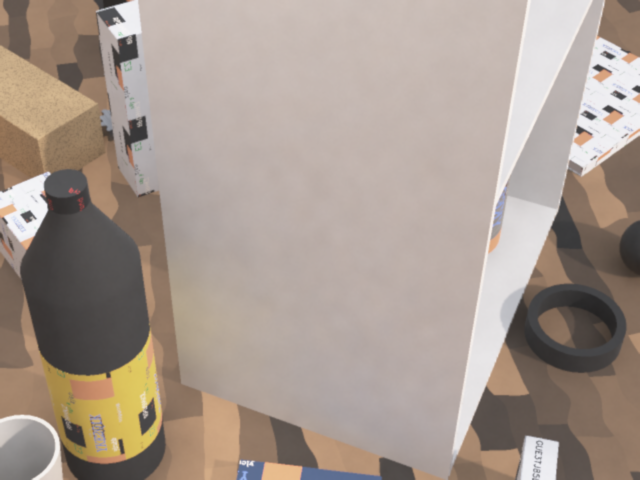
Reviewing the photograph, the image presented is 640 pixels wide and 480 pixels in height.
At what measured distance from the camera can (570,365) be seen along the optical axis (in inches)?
41.35

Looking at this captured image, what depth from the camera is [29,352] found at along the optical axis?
41.87 inches

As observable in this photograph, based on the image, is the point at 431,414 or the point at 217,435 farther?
the point at 217,435

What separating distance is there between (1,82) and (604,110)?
0.701 meters

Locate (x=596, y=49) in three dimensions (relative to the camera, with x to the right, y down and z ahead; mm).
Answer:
(352, -242, 1418)

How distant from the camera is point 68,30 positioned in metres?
1.455

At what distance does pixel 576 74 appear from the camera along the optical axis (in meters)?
1.089

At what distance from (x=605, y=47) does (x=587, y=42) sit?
381mm

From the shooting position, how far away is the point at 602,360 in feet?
3.442

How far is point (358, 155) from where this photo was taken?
76.3 centimetres

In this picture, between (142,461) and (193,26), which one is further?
(142,461)

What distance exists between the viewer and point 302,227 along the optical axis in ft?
2.731

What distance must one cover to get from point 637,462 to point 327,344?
0.304 meters

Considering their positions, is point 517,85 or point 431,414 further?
point 431,414

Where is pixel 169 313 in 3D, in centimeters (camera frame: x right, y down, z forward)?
(-14.9, 7.3, 110.2)

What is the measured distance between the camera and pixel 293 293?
34.92 inches

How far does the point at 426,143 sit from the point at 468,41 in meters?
0.087

